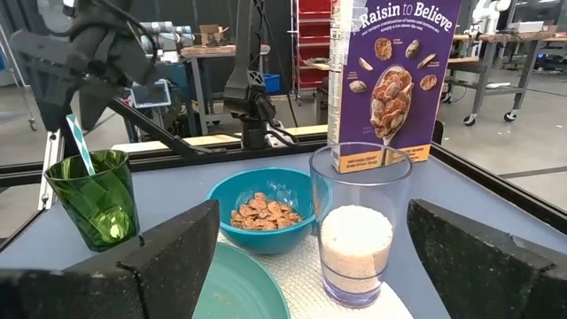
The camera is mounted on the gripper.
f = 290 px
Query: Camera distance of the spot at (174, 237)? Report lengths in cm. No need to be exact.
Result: 7
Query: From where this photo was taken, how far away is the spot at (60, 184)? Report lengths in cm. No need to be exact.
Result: 31
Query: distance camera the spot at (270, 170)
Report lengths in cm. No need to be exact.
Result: 40
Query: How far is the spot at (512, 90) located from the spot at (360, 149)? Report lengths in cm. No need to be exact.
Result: 368
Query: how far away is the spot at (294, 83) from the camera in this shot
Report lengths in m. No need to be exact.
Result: 3.67
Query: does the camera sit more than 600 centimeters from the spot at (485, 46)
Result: No.
